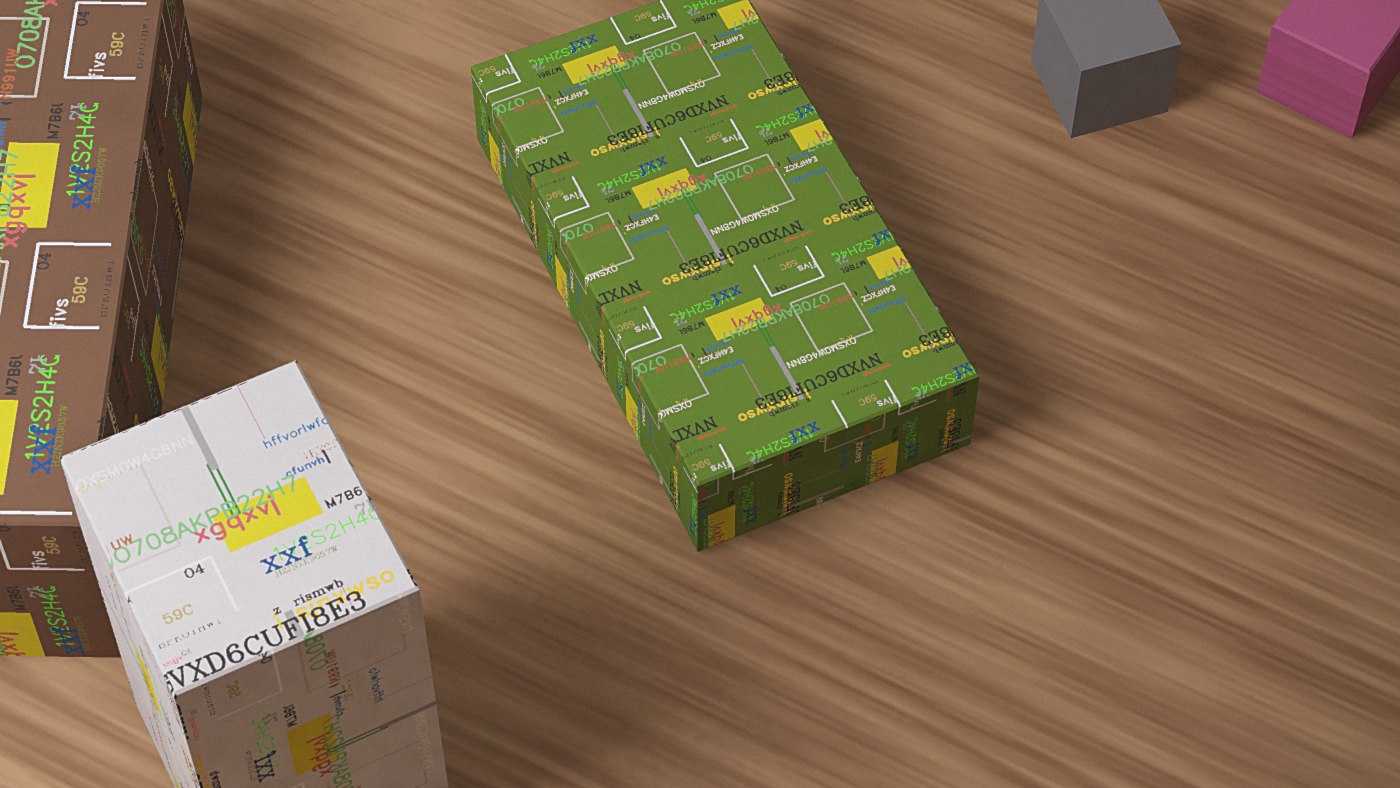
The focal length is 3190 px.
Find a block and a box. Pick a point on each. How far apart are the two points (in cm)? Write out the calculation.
Block: at (1105, 61), depth ≈ 99.1 cm
Box: at (722, 263), depth ≈ 94.3 cm
Gap in the image plane ≈ 13.6 cm
Depth gap = 99.1 - 94.3 = 4.8 cm
Distance = √(gap in the image plane² + depth gap²) = √(13.6² + 4.8²) = 14.4 cm
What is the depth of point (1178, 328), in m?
0.976
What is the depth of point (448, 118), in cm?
102.1
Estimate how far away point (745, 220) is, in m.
0.951
